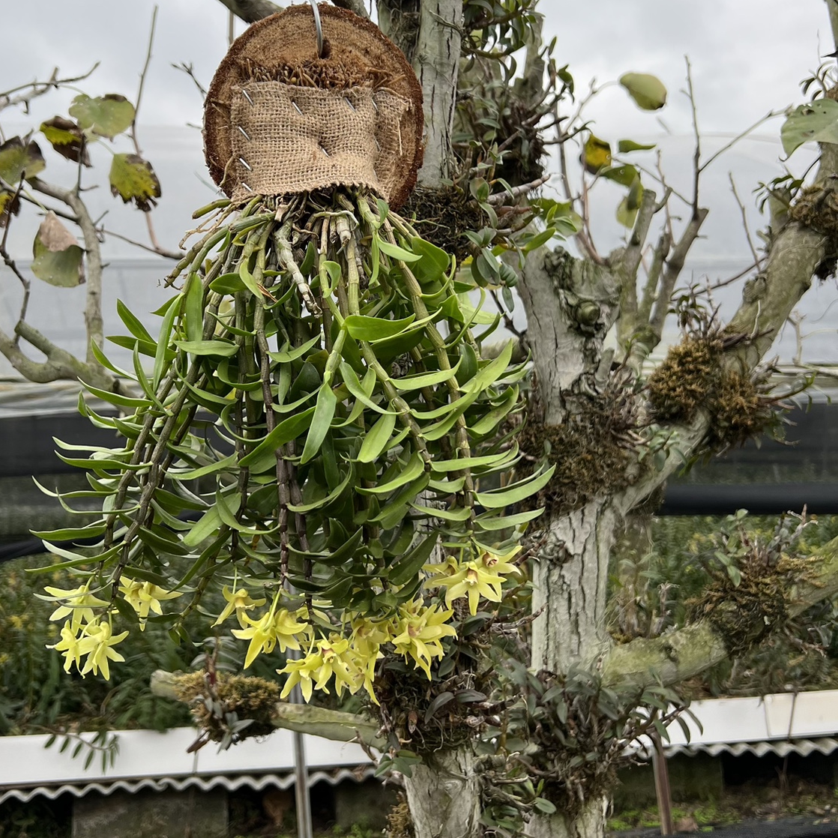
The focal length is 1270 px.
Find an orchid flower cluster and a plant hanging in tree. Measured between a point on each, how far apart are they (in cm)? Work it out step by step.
Orchid flower cluster: at (364, 633), depth ~ 67.9 cm
Plant hanging in tree: at (306, 390), depth ~ 69.5 cm
Offset in the image plane ~ 13.3 cm
Depth offset = 69.5 - 67.9 = 1.6 cm
Straight-line distance = sqrt(offset in the image plane**2 + depth offset**2) = sqrt(13.3**2 + 1.6**2) = 13.4 cm
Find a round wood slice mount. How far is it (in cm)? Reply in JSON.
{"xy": [299, 49], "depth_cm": 80.3}
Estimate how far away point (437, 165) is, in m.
0.94
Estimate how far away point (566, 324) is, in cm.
122.1
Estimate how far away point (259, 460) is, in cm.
67.5
